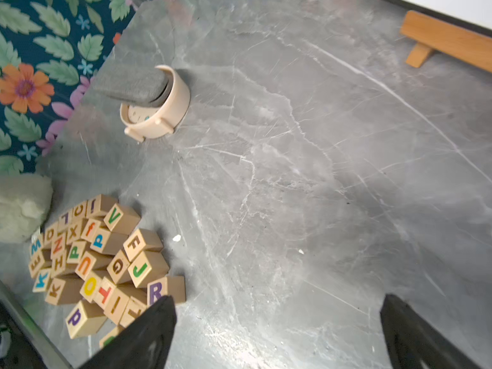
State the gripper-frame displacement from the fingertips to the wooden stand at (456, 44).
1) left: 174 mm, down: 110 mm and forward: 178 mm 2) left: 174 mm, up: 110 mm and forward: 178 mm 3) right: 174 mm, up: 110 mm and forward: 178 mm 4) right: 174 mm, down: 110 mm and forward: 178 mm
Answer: 3)
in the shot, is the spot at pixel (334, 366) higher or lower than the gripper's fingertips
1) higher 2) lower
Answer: 2)
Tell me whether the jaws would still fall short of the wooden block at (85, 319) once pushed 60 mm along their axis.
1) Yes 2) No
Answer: 1)
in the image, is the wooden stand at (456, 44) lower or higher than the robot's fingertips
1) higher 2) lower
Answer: 1)
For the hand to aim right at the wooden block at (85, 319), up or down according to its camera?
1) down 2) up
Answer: 1)
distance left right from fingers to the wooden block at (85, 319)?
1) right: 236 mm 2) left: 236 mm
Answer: 2)
